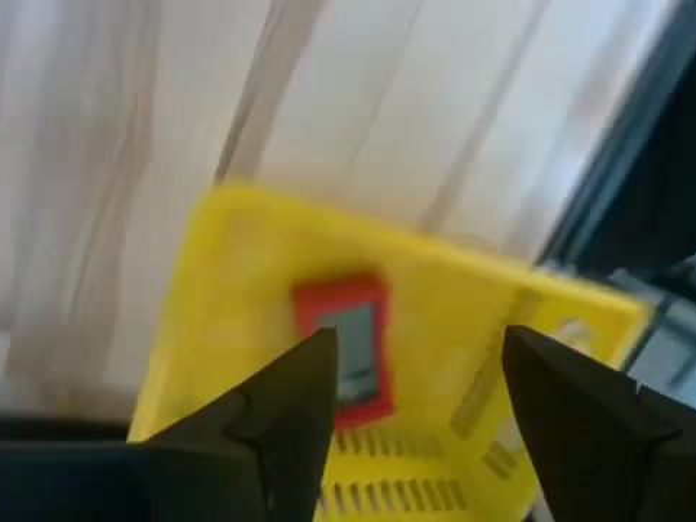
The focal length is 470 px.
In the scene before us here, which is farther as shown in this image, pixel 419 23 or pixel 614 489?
pixel 419 23

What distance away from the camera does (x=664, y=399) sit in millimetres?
65

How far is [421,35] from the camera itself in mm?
161

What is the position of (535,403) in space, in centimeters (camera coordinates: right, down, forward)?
(3.6, 2.7, 8.6)

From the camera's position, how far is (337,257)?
17.8cm

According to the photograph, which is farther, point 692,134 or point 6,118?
point 692,134

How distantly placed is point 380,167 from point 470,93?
0.04 m

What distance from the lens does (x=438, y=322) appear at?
0.20 meters

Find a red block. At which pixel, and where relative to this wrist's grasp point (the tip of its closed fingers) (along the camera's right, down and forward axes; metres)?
(350, 345), offset (-0.018, 0.013, 0.074)

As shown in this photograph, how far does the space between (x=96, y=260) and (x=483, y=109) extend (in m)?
0.15

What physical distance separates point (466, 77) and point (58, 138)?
5.31 inches

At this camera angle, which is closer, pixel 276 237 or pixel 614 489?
pixel 614 489

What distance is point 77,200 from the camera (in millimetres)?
149

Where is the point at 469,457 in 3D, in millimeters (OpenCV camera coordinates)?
(53, 86, 201)

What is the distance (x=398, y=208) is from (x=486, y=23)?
0.07m

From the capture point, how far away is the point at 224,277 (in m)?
0.17

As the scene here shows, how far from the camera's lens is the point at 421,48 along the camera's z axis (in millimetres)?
163

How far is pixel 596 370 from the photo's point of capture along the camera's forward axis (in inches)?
3.03
